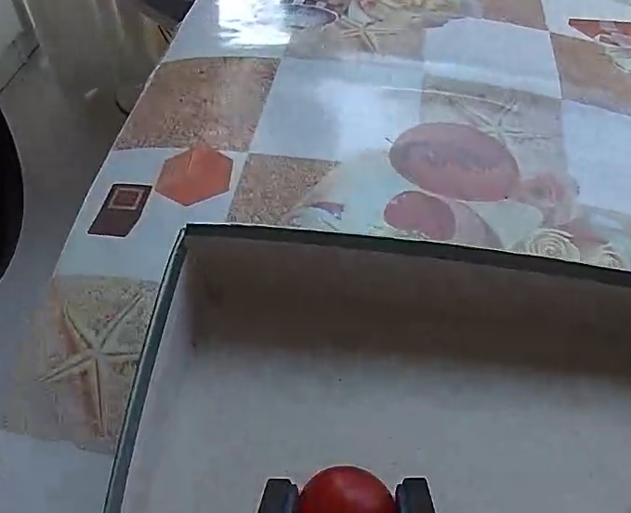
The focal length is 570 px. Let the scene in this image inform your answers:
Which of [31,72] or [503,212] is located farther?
[31,72]

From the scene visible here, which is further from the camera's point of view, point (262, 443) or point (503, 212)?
point (503, 212)

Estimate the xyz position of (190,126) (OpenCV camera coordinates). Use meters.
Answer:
(-0.054, -0.058, 0.243)

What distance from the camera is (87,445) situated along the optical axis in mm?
167

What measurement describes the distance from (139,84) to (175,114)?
35.86 inches

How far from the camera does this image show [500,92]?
252 mm

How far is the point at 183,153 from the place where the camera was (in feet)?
0.77

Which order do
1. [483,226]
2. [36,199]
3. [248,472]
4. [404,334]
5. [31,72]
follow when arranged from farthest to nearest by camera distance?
[31,72]
[36,199]
[483,226]
[404,334]
[248,472]

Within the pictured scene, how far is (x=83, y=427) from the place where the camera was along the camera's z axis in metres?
0.17

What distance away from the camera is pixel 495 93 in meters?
0.25

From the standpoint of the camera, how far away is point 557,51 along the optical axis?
273mm

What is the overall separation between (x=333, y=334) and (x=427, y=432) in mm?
43

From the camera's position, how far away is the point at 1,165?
419 millimetres

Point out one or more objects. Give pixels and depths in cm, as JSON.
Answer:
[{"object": "tray", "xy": [435, 269], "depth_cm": 16.8}]

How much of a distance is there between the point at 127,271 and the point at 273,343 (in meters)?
0.06

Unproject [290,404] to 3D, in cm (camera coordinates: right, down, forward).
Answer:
(-0.8, 4.5, 17.0)

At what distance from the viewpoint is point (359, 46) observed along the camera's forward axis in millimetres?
272

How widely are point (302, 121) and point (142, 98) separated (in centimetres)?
8.0
